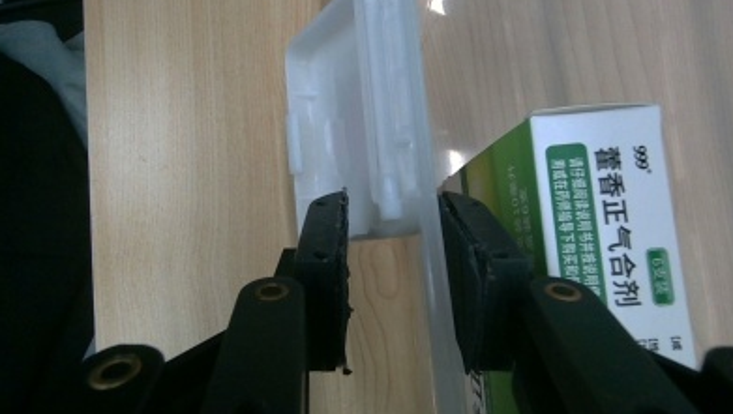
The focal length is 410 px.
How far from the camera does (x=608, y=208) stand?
8.4cm

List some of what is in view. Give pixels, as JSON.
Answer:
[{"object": "latch", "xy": [295, 145]}]

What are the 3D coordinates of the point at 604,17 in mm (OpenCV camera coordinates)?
(110, -88, 188)

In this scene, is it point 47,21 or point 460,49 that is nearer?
point 460,49

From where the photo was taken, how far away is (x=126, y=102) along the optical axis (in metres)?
0.186

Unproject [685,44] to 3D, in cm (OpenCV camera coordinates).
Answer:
(14.6, -7.5, 18.7)

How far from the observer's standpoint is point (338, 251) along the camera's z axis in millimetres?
80

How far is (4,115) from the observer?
23.8 centimetres

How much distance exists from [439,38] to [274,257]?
12.6 cm

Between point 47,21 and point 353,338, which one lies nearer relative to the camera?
point 353,338

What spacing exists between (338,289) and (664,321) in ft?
0.215

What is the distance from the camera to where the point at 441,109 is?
185mm

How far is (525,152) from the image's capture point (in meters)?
0.090

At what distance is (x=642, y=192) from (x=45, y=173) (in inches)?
11.56

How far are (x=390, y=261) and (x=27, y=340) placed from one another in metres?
0.221

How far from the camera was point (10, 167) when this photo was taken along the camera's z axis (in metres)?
0.232

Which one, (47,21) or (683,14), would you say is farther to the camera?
(47,21)

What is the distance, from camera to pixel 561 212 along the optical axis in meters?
0.085
